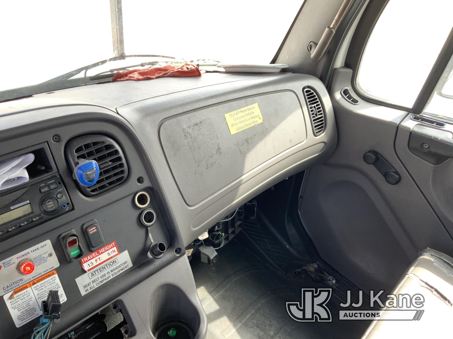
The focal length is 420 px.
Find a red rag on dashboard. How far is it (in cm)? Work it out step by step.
Location: (157, 72)
Opposite edges: (113, 76), (203, 71)
Apparent size = sqrt((203 - 113)**2 + (76 - 71)**2) = 90 px
Physical size ~ 26.8 cm
Distance = focal length * physical size / apparent size = 420 * 26.8 / 90 = 125.1 cm
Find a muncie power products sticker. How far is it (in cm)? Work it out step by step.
Location: (32, 297)
Opposite edges: (10, 314), (58, 278)
Apparent size = sqrt((58 - 10)**2 + (314 - 278)**2) = 60 px
Physical size ~ 10.7 cm
Distance = focal length * physical size / apparent size = 420 * 10.7 / 60 = 74.9 cm
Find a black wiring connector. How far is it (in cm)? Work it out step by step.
Location: (51, 306)
Opposite edges: (52, 290), (53, 321)
Apparent size = sqrt((53 - 52)**2 + (321 - 290)**2) = 31 px
Physical size ~ 5.6 cm
Distance = focal length * physical size / apparent size = 420 * 5.6 / 31 = 75.9 cm
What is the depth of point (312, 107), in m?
1.332
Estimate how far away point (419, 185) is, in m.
1.236
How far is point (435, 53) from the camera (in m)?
1.221
